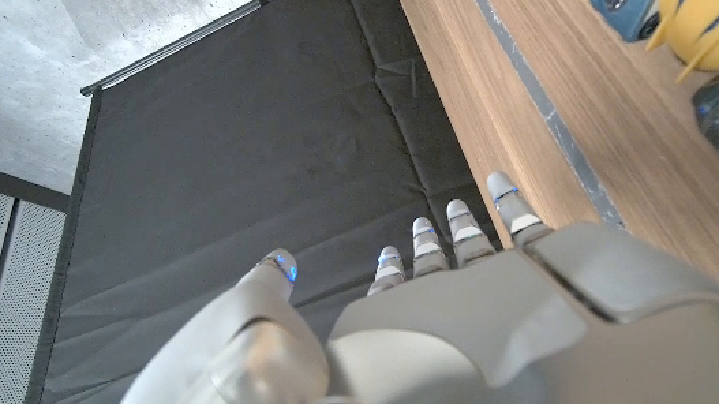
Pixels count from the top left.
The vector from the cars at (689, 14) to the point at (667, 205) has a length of 8.5 centimetres.
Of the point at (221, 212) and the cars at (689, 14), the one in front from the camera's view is the cars at (689, 14).
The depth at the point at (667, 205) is 13.3 centimetres.
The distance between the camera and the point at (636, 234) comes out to 15.8 centimetres.
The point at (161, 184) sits 71.5 centimetres from the camera.
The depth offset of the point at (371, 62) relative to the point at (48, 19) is -17.1 centimetres.
